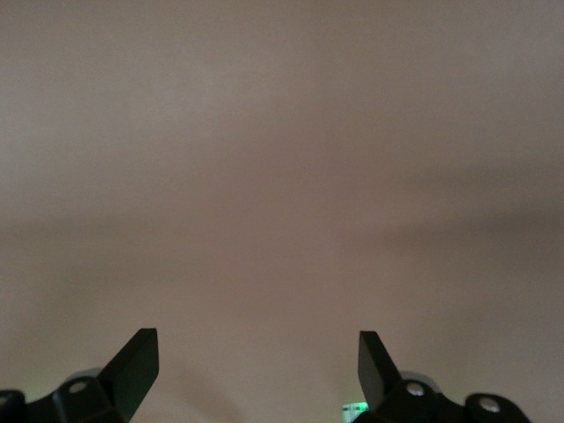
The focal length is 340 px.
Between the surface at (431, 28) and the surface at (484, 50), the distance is 0.079 m.
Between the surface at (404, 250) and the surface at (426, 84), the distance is 0.259 m.
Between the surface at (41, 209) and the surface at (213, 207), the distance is 0.334 m.
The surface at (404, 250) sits 0.563 m from the camera.
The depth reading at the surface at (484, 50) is 0.464 m.
